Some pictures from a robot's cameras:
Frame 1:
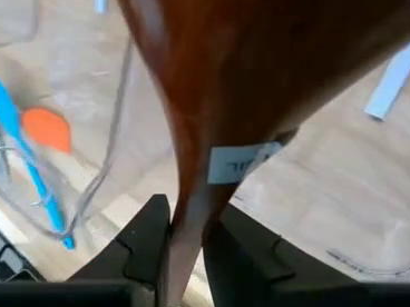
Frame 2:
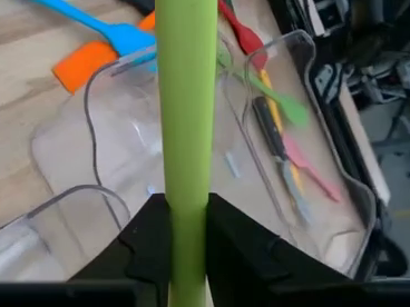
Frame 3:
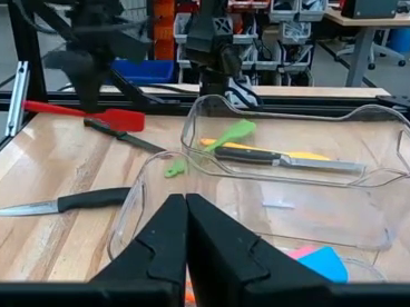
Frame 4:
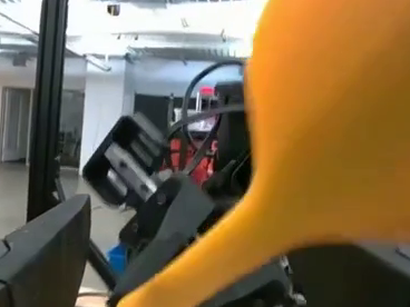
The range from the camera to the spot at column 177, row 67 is 5166 mm.
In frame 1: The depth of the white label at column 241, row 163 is 69 mm.
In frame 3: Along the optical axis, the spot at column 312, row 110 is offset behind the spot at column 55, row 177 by 212 mm.
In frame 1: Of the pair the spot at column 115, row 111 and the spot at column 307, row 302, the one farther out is the spot at column 115, row 111.
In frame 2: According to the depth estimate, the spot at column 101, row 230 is 303 mm from the camera.
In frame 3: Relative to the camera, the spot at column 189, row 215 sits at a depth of 88 mm.
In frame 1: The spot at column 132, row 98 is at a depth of 268 mm.
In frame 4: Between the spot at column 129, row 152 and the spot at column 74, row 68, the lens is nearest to the spot at column 129, row 152.
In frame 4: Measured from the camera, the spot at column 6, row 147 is 5052 mm away.
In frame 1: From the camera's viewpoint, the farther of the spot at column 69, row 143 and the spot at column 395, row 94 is the spot at column 69, row 143.
